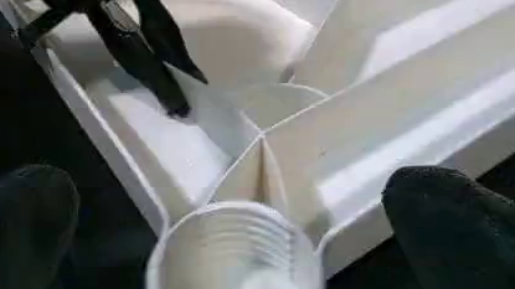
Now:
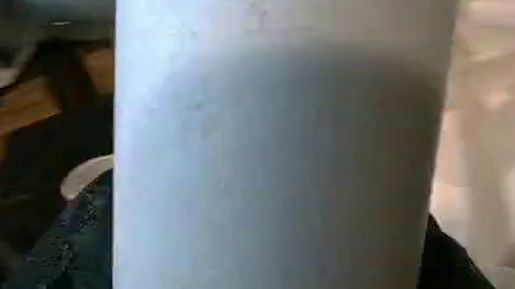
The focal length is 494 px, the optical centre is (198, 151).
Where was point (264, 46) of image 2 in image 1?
out of view
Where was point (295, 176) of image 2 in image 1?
out of view
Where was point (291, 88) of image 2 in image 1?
out of view
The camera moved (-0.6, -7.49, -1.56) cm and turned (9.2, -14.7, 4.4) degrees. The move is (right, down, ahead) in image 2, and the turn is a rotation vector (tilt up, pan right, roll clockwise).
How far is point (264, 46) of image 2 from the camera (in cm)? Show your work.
Same point in image 1: out of view, so can't triangulate
Depth by eye ≈ 5.4 cm
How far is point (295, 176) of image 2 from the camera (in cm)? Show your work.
Same point in image 1: out of view, so can't triangulate
Depth by eye ≈ 5.7 cm
